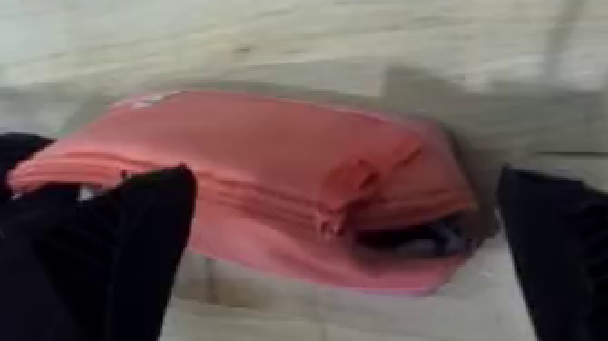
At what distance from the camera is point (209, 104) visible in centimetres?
31.7

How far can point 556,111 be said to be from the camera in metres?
0.266

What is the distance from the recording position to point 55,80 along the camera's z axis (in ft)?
1.446

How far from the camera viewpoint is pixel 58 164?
0.986 feet

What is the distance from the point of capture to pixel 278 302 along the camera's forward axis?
37.2 centimetres

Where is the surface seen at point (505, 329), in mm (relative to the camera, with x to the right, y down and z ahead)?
(91, 72, 299)

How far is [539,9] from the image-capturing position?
0.855 feet

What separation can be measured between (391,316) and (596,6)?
0.174m

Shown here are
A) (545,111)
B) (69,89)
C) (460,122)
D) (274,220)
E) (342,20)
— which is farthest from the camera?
(69,89)

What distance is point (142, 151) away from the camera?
0.909 ft

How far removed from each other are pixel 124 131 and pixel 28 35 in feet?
0.651

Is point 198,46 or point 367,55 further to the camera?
point 198,46

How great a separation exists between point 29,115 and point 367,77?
0.868 ft

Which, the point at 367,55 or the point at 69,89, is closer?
the point at 367,55

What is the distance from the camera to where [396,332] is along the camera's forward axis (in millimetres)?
332

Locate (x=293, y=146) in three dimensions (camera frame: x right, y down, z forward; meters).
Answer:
(-0.004, -0.010, 0.264)

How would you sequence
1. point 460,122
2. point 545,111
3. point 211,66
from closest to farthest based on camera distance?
point 545,111 → point 460,122 → point 211,66

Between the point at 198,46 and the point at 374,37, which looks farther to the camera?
the point at 198,46

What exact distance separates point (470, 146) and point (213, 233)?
11.7cm

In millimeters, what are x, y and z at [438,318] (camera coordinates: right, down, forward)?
(64, 71, 318)

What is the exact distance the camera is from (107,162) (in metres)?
0.286

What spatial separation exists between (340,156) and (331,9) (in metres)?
0.098

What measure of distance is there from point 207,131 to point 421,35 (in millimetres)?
103
